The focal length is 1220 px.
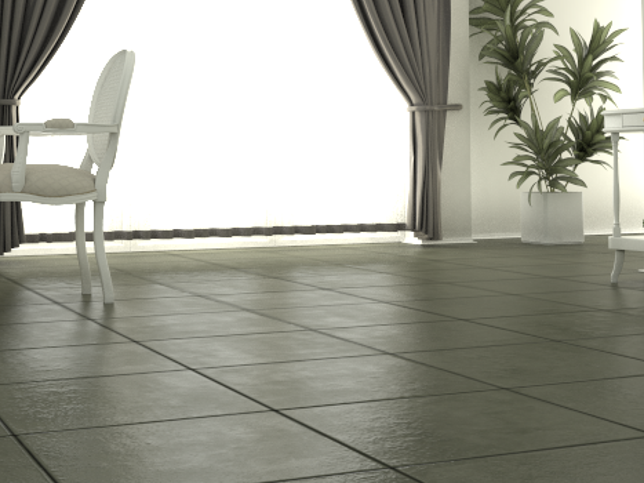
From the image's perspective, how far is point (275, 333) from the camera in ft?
13.5

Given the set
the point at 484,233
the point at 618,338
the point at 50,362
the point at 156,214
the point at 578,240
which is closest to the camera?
the point at 50,362

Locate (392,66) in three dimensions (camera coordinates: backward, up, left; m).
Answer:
(-8.03, 1.16, -0.47)

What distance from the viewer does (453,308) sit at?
477 centimetres

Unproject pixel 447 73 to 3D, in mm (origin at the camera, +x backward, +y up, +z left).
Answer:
(-8291, 1147, -863)

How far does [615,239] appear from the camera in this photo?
18.7 ft

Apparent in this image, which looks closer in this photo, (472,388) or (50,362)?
(472,388)

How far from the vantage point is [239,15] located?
25.7 feet

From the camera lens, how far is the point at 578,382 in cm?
317

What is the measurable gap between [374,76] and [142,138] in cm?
165

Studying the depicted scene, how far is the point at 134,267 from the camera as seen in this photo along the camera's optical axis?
266 inches

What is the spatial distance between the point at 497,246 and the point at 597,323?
3943mm

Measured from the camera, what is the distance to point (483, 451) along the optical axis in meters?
2.43

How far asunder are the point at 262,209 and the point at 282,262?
1.04m

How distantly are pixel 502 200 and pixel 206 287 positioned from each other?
3986 millimetres

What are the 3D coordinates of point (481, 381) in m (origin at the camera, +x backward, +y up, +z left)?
(-3.19, -0.36, -0.41)

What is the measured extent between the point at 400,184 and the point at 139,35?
208cm

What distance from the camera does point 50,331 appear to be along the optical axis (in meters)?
4.18

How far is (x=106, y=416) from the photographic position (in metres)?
2.80

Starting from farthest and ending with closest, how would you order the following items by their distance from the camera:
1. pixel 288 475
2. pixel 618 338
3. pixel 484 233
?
pixel 484 233, pixel 618 338, pixel 288 475

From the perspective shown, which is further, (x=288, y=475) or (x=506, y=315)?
(x=506, y=315)

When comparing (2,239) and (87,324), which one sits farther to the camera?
(2,239)

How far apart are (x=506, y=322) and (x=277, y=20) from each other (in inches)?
161
